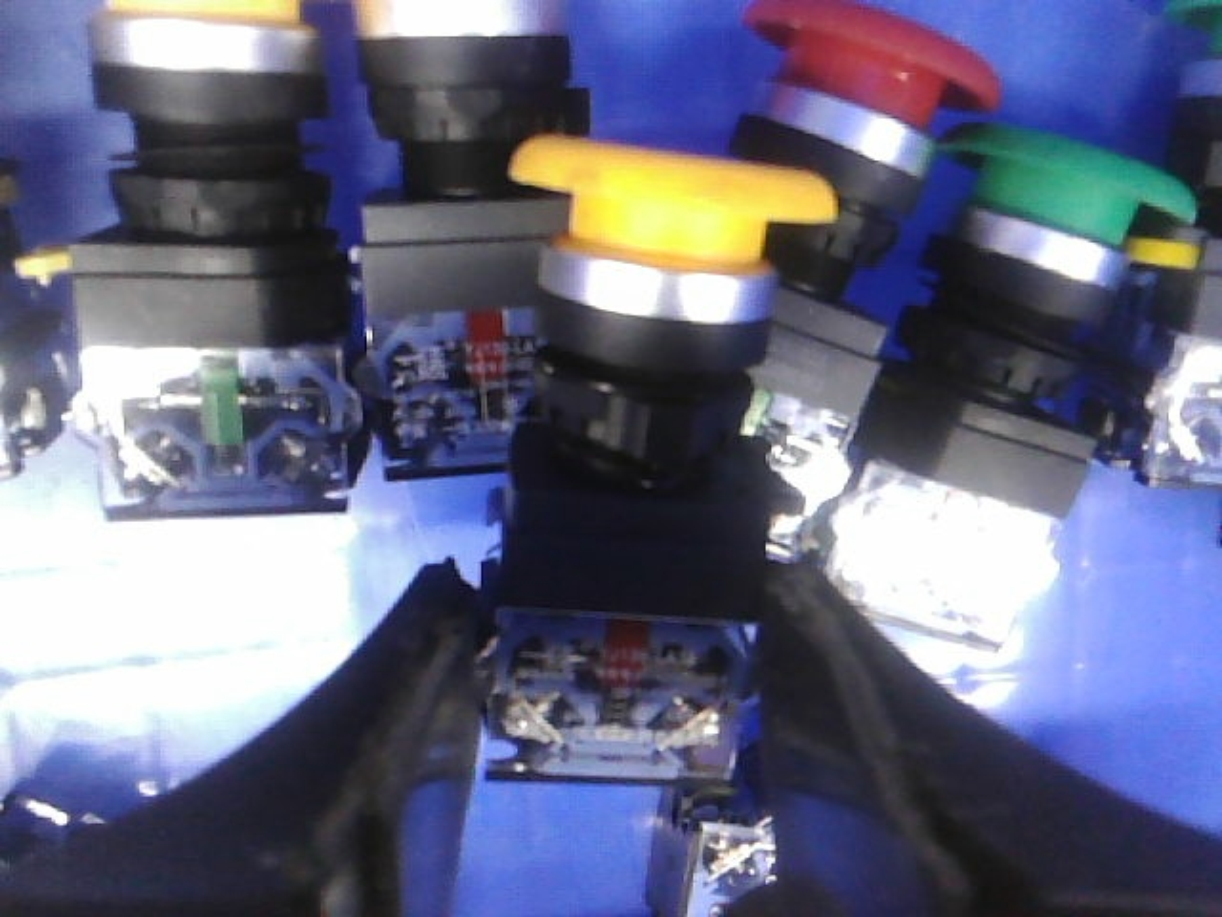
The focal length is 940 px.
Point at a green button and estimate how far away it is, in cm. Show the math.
Position in the image: (1070, 182)
Edges: (1057, 228), (1083, 144)
Apparent size = √((1083 - 1057)² + (228 - 144)²) = 88 px
Real size ≈ 1.2 cm
Distance = focal length × real size / apparent size = 940 × 1.2 / 88 = 12.8 cm
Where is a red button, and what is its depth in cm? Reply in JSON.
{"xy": [869, 54], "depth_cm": 12.9}
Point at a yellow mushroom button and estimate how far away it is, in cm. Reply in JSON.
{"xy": [669, 191], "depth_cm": 9.4}
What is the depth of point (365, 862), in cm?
6.5
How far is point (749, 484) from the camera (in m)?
0.112
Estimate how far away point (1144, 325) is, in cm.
15.3
